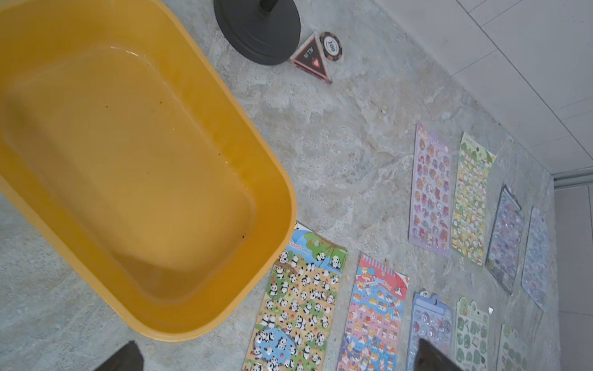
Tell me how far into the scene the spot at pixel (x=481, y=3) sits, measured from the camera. ~484 mm
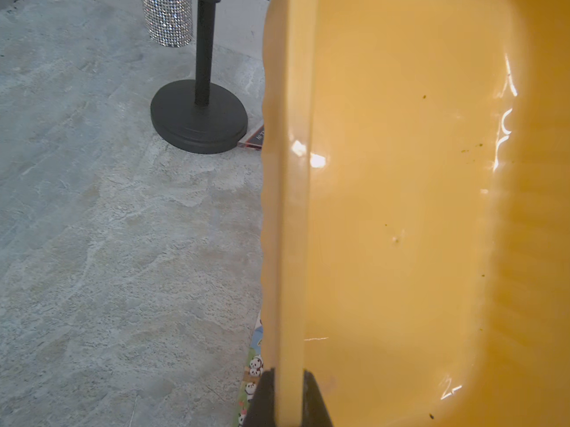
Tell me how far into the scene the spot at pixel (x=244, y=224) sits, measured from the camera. ~287 mm
